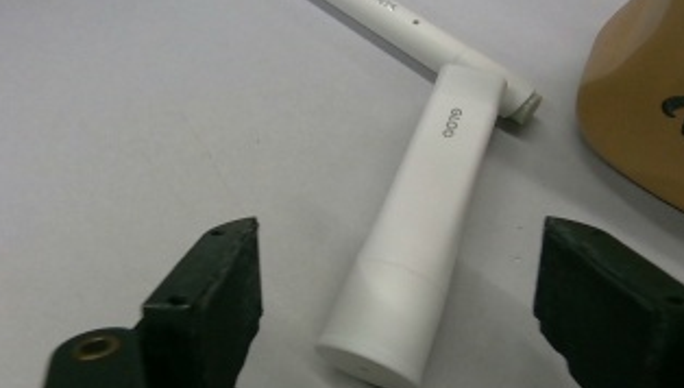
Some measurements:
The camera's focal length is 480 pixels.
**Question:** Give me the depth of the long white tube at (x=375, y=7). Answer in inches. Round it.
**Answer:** 7 in

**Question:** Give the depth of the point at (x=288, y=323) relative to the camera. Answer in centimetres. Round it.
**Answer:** 12 cm

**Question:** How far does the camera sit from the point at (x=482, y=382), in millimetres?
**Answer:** 110 mm

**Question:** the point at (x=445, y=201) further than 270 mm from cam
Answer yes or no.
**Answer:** no

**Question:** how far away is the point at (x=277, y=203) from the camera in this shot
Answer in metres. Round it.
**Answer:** 0.14 m

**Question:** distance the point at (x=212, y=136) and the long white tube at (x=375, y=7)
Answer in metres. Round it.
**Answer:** 0.07 m

